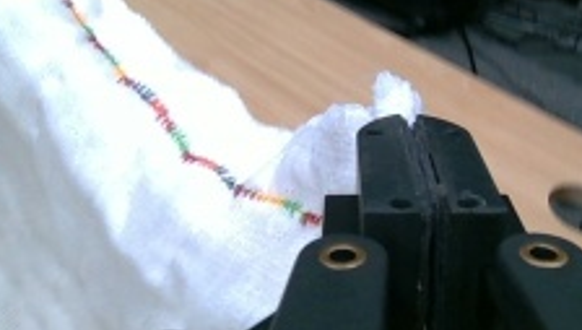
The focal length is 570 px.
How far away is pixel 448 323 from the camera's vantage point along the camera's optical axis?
0.078m

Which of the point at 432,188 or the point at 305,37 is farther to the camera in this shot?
the point at 305,37

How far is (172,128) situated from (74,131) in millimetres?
33

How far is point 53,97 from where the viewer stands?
0.677ft

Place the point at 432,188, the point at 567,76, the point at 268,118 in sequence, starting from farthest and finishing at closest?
the point at 567,76, the point at 268,118, the point at 432,188

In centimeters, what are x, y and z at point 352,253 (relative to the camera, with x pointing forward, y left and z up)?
(7.1, -0.8, -1.1)

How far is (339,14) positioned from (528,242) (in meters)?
0.529

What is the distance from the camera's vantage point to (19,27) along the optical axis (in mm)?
218

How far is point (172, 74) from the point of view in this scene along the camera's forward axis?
0.216 m

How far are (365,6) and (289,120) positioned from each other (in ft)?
4.907

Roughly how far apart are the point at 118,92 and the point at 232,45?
0.320 m

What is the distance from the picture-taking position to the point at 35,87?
21.0 centimetres

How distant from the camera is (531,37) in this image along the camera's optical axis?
1.860 meters

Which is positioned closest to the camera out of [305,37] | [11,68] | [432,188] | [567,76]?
[432,188]

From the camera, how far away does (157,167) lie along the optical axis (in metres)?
0.185

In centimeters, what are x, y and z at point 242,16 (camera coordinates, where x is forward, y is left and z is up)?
(55.7, 4.6, 14.6)

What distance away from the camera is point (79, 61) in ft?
0.703

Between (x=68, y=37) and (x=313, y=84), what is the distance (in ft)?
0.905

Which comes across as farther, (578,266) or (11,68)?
(11,68)

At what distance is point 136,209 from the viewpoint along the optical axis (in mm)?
183

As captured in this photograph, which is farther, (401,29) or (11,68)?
(401,29)

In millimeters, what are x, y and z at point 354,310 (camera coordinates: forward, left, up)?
(60, -7, -15)

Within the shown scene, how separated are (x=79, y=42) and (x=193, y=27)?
32.6 cm
